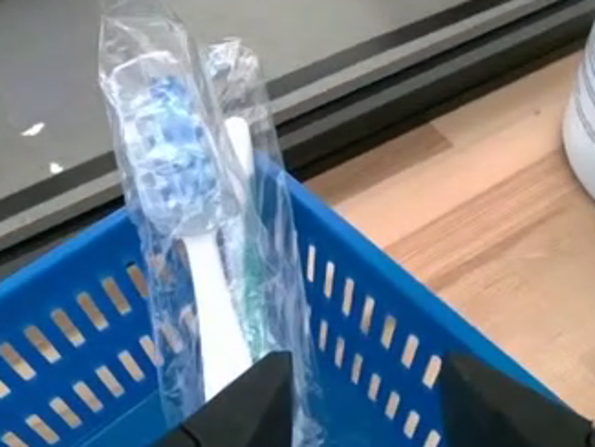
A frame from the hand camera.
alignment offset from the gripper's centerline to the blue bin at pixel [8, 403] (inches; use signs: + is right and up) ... (-3.4, -0.9)
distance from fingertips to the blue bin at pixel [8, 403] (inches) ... 3.7
